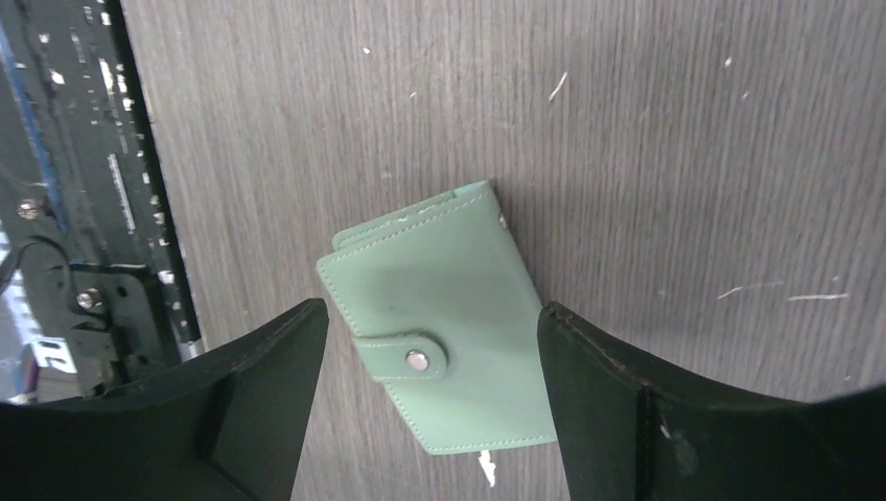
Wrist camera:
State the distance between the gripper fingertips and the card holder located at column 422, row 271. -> approx. 2.4 cm
